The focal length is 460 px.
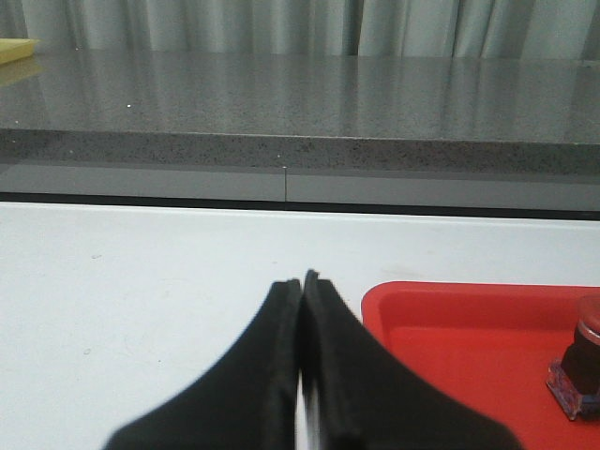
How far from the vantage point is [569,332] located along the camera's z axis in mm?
374

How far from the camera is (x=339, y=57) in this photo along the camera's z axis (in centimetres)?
107.0

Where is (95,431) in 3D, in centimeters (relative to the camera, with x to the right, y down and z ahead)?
(-12.9, 14.3, 29.1)

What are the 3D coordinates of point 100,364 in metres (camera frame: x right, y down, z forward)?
(-0.148, 0.118, 0.342)

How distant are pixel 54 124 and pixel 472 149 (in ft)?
1.61

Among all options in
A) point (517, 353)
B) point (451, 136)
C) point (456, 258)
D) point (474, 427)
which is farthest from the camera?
point (451, 136)

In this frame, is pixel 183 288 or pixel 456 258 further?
pixel 456 258

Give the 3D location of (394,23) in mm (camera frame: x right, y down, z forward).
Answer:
(221, -426, 1092)

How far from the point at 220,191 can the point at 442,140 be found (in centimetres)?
27.0

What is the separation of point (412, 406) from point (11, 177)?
2.077 ft

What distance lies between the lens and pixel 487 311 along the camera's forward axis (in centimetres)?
37.4

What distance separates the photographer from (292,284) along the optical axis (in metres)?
0.12

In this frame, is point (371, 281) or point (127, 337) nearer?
point (127, 337)

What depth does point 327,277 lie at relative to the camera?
44.5cm

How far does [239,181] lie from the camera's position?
56.2 cm

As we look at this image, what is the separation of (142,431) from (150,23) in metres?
1.18

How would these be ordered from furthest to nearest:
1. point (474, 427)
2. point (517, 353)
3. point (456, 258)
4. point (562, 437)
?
point (456, 258), point (517, 353), point (562, 437), point (474, 427)

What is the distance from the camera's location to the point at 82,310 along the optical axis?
0.40 meters

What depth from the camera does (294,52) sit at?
1124 mm

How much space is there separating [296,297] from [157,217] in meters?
0.47

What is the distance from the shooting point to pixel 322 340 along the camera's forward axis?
0.09m

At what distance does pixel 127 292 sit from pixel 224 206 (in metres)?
0.19

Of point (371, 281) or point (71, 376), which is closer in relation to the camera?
point (71, 376)
